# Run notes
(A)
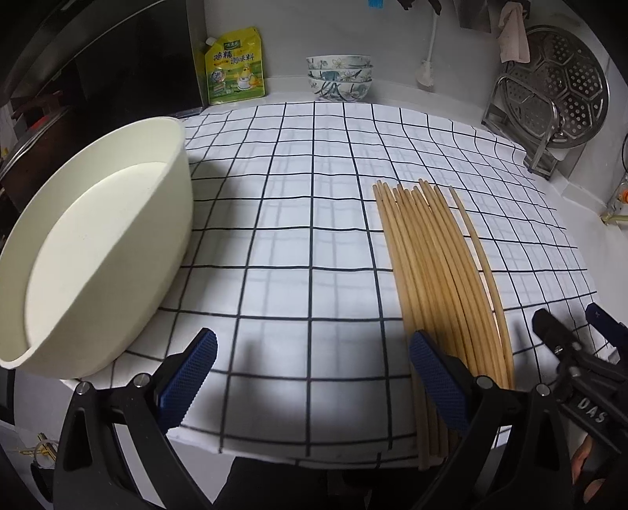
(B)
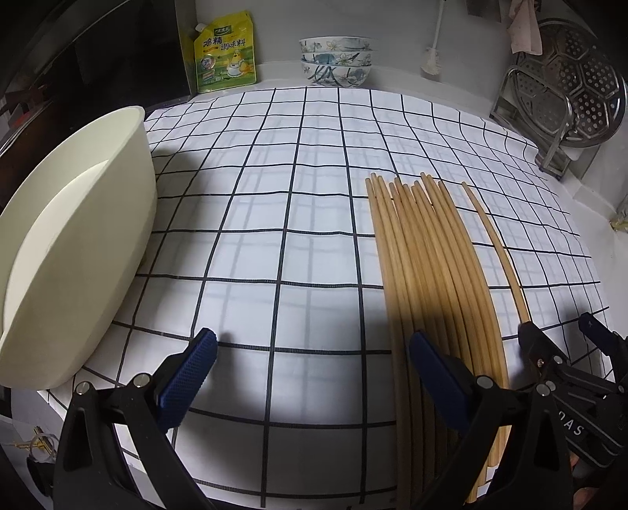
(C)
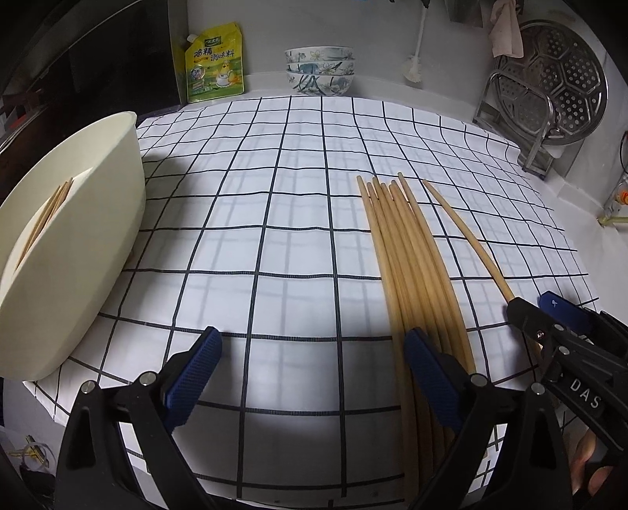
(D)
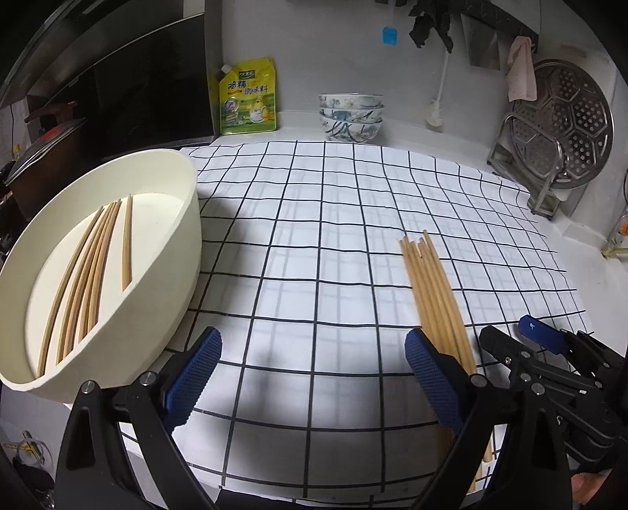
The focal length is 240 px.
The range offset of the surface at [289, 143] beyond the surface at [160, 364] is 22.2 centimeters.
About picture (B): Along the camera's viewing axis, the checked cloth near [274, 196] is 17.6 centimeters out.
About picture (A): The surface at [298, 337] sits 14.2 centimeters from the camera.
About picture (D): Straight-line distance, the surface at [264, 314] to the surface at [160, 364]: 9.1 centimeters.
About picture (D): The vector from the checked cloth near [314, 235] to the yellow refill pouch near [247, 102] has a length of 38.5 centimeters.
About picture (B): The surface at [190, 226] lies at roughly 16.0 centimeters from the camera.
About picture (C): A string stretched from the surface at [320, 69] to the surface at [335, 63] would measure 2.6 centimeters.
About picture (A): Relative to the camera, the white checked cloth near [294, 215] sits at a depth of 20.1 centimeters.
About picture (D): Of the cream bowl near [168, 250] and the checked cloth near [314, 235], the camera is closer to the cream bowl.
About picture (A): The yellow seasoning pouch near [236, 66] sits 35.4 centimeters from the camera.
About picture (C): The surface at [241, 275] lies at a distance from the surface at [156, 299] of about 5.8 centimeters.
